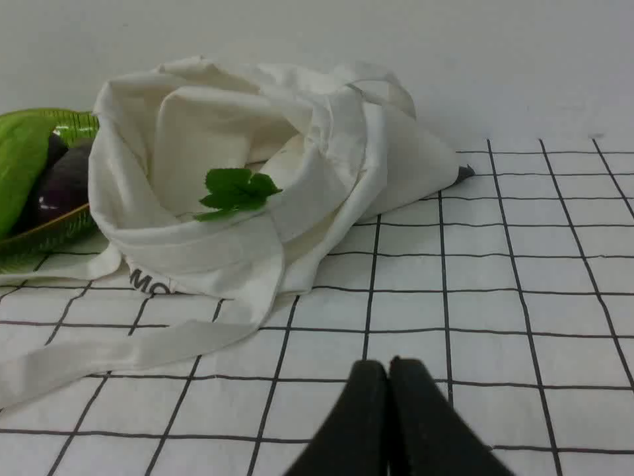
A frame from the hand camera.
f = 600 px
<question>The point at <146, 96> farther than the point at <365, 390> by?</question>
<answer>About 35 centimeters</answer>
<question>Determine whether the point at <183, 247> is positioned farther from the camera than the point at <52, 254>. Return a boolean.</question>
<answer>False</answer>
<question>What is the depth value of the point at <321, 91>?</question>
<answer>About 45 centimeters</answer>
